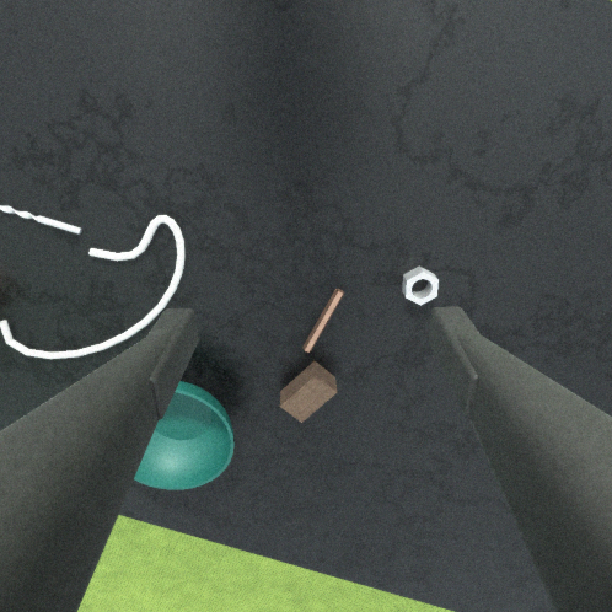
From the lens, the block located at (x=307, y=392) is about three hundred seventy-two millimetres away.
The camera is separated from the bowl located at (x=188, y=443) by four hundred twenty-one millimetres.
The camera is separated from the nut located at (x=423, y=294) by three hundred fifty-three millimetres.
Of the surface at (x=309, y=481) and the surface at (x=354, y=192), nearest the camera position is the surface at (x=354, y=192).
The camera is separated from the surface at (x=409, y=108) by two hundred ninety-eight millimetres.
